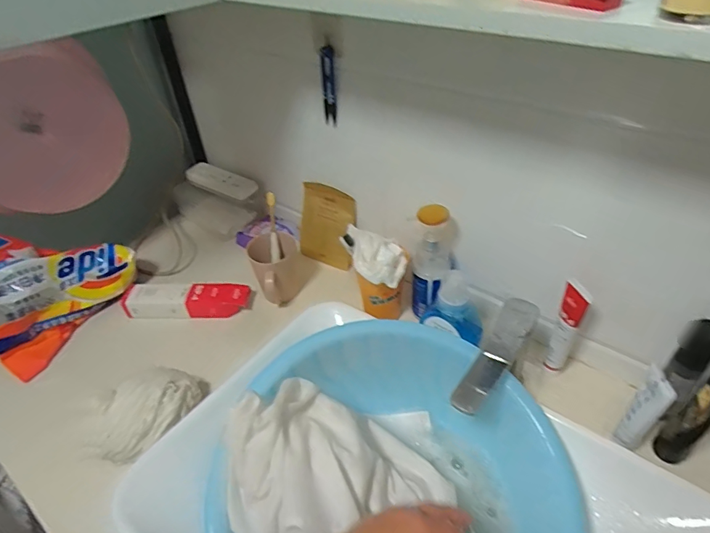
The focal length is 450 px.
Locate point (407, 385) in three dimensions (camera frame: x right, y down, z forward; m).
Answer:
(0.070, 0.160, 0.609)

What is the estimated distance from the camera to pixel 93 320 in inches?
30.86

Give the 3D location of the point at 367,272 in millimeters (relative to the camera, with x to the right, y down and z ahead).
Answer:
(18, 8, 632)

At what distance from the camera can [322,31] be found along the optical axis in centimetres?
62.6

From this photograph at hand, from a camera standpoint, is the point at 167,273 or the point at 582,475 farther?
the point at 167,273

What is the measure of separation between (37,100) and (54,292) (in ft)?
1.004

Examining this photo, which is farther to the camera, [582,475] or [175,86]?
[175,86]

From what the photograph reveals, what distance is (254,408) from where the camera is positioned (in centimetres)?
45.0

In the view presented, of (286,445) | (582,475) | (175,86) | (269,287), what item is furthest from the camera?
(175,86)

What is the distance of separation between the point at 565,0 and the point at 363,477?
0.457 meters

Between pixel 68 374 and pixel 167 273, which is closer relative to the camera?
pixel 68 374

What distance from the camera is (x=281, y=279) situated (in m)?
0.750

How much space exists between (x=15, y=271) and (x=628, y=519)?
34.86 inches

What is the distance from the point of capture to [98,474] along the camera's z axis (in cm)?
57.3

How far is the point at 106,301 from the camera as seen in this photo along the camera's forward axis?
798 mm

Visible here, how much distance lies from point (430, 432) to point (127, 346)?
53.0 centimetres

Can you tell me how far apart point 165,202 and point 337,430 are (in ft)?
2.293

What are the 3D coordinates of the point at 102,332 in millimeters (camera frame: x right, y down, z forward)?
(-436, 114, 785)

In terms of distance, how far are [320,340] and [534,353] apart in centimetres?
33.7

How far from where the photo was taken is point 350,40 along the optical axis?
2.061ft

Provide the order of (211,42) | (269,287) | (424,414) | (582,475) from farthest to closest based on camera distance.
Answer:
(211,42), (269,287), (424,414), (582,475)

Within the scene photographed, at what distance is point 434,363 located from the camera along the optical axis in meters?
0.603

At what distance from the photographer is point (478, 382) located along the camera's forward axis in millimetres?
524
